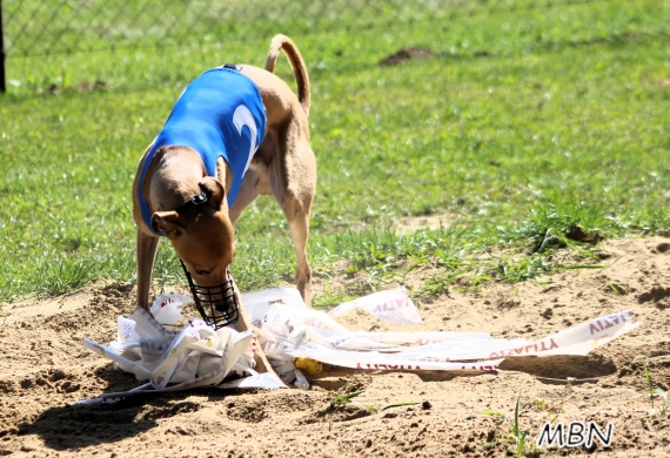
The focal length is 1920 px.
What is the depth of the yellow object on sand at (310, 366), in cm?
943.0
